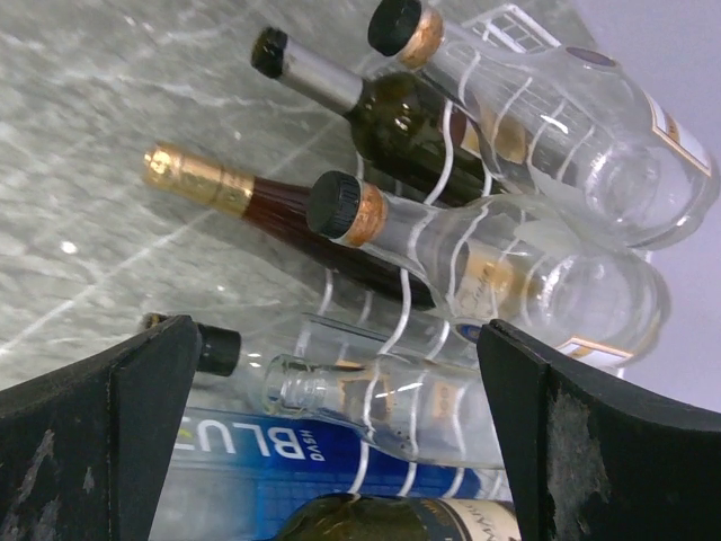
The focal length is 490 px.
- A tray lid slides in from the camera's right side. Which is hidden last: the black cap at pixel <335, 192> or the dark cap at pixel <219, 338>?
- The dark cap.
- If you crop this photo from the bottom edge upward, is the dark cap at pixel <219, 338> the last of the two to be cut away, compared with the black cap at pixel <335, 192>?
- No.
- In a top-to-bottom list of what's in the photo, would the dark cap at pixel <219, 338> be placed after the black cap at pixel <335, 192>?
- Yes.
- Is it accurate to tell a viewer of this photo that the black cap at pixel <335, 192> sits on the right side of the dark cap at pixel <219, 338>?
- Yes.
